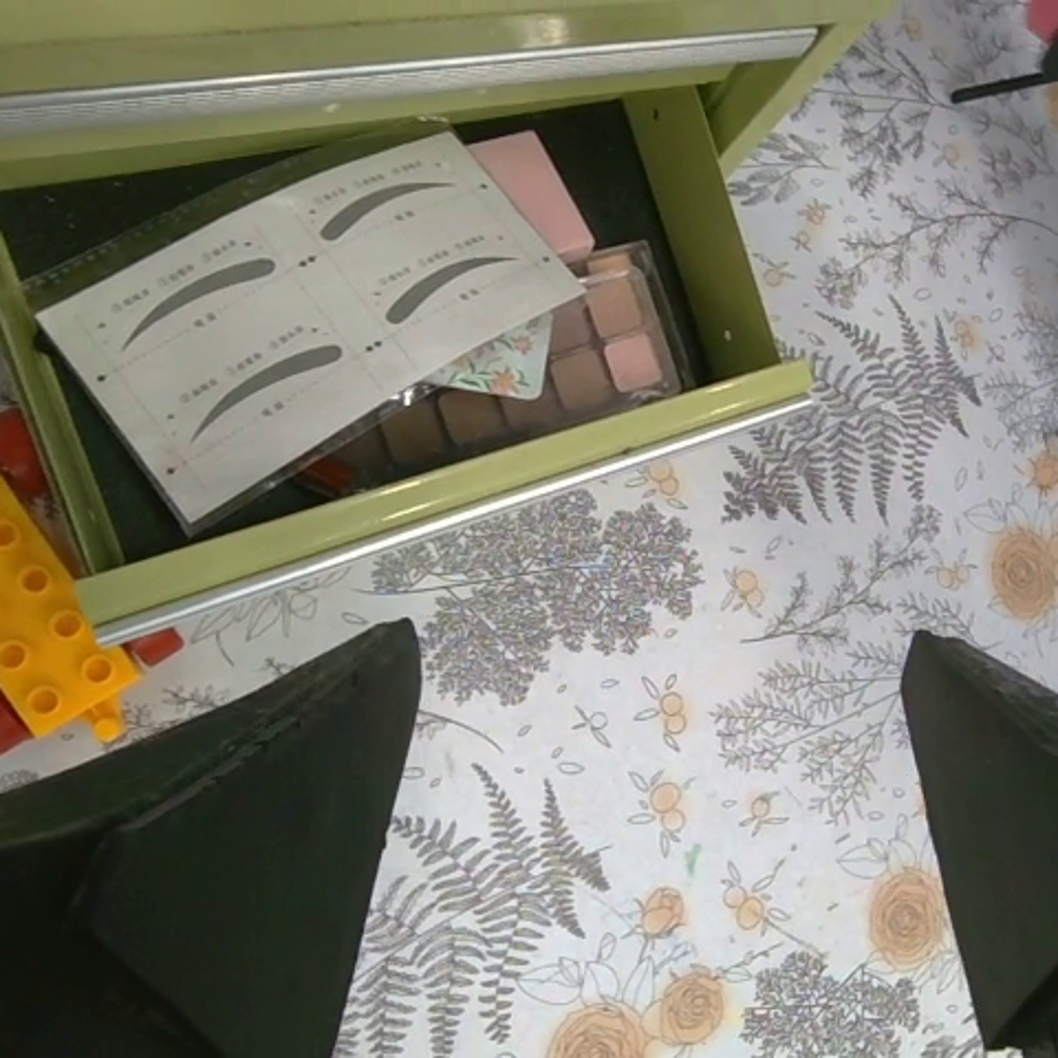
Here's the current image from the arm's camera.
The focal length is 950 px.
Question: A person faces the camera. To push the eyebrow stencil card @ <263, 329> toward the palette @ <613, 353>, which way should they slide it, their left or right?
Answer: Left

Question: If you number the objects in this photo along a horizontal line so that the palette gets a larger number than the eyebrow stencil card @ <263, 329>, do you start counting from the left or right?
Answer: Left

